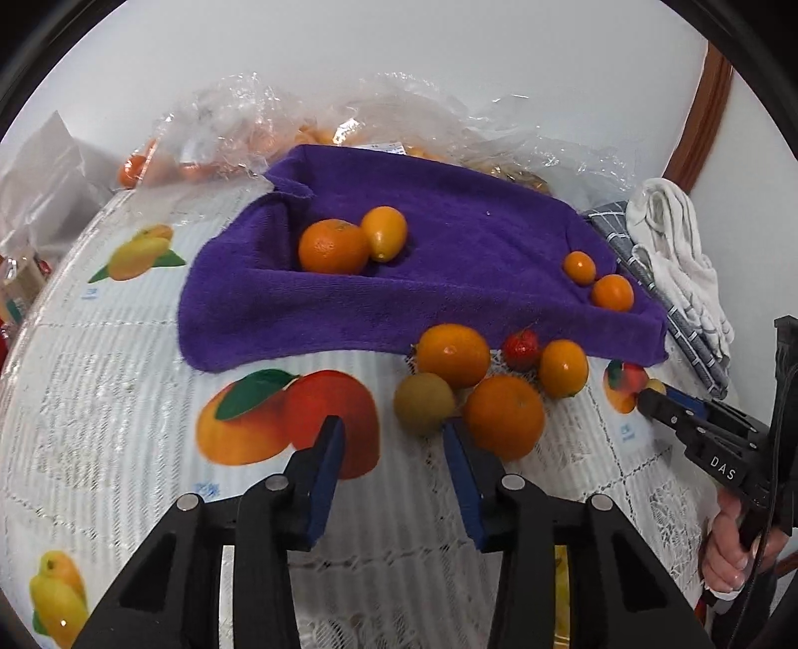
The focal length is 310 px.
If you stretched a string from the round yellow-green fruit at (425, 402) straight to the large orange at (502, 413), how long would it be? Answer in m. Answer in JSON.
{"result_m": 0.033}

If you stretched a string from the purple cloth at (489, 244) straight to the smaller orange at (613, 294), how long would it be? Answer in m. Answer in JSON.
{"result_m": 0.118}

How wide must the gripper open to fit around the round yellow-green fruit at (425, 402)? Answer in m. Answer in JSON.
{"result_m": 0.026}

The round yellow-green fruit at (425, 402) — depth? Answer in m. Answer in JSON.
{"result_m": 0.121}

